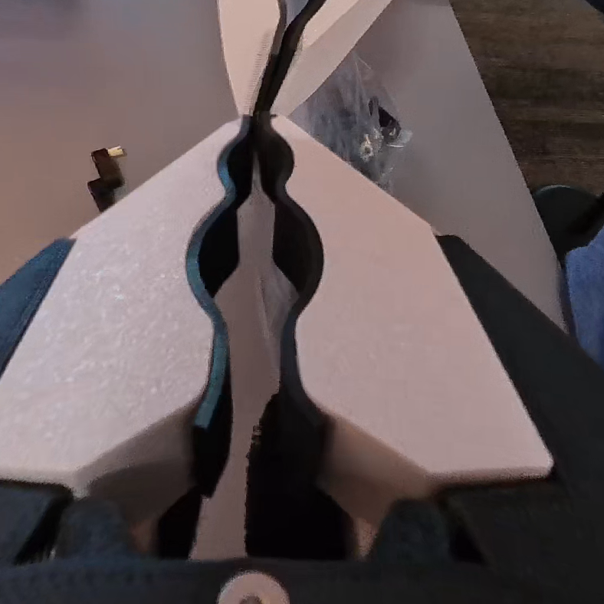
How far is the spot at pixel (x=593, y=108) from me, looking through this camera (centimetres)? 158.8 centimetres
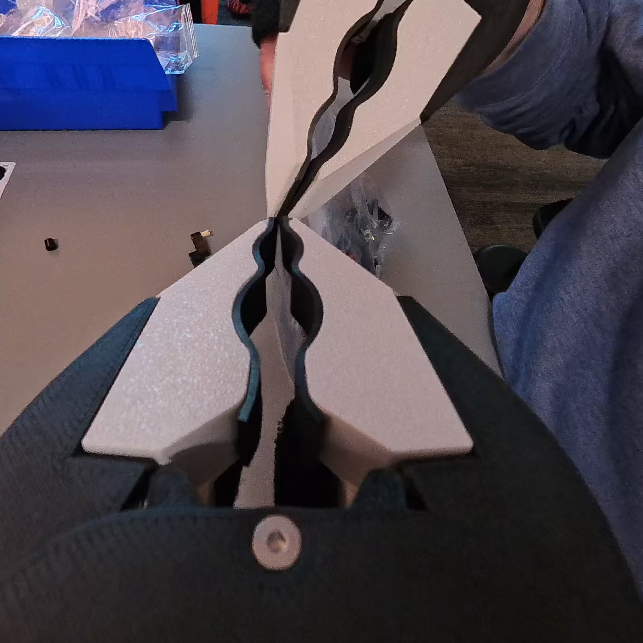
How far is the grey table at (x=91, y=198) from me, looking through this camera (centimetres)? 33.4 centimetres
